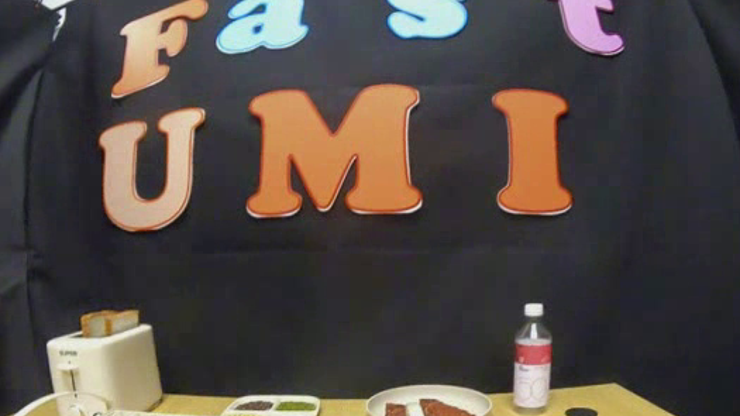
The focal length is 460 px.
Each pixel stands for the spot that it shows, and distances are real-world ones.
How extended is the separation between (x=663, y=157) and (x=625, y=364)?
50.4 cm

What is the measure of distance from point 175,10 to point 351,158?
684 mm

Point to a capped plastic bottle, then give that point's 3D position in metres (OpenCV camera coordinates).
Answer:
(532,358), at (0.244, 0.249, 0.621)

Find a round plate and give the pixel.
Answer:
(430,411)

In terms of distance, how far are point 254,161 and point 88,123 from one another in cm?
48.7

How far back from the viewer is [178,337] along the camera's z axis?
2.857 ft

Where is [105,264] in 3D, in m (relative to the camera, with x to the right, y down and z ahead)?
(-0.595, 0.114, 0.913)

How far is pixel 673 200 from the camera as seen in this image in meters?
0.81

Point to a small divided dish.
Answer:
(271, 408)

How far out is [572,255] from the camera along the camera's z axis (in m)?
0.84

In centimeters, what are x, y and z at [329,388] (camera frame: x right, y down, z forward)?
(-8.2, 39.6, 82.4)

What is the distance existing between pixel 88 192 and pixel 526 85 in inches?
39.39

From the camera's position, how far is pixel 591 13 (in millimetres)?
918

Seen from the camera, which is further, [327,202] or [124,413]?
[327,202]

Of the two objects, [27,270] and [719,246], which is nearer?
[719,246]

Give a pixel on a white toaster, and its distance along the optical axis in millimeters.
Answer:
[105,365], 545 millimeters

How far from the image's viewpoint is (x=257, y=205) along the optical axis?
2.961 feet

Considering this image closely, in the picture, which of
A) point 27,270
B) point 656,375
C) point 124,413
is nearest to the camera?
point 124,413

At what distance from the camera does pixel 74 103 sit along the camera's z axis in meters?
0.99

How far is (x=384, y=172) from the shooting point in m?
0.89

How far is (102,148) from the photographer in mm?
963
